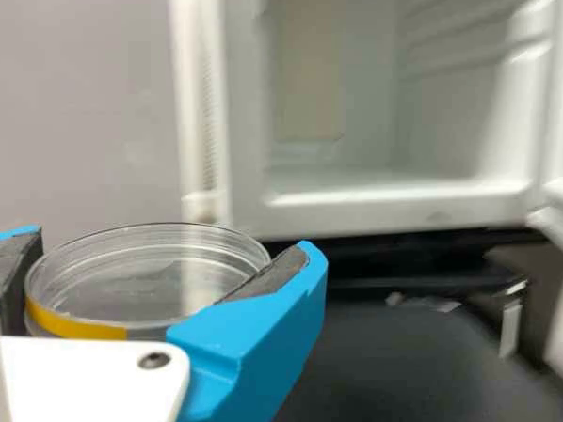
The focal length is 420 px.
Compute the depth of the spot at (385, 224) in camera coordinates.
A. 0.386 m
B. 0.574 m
A. 0.386 m
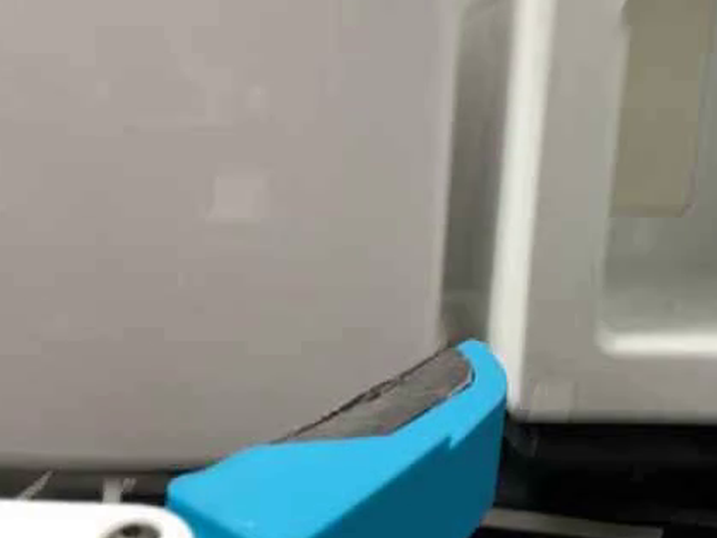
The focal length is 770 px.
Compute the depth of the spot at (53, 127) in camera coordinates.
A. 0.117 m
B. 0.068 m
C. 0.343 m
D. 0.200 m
C. 0.343 m
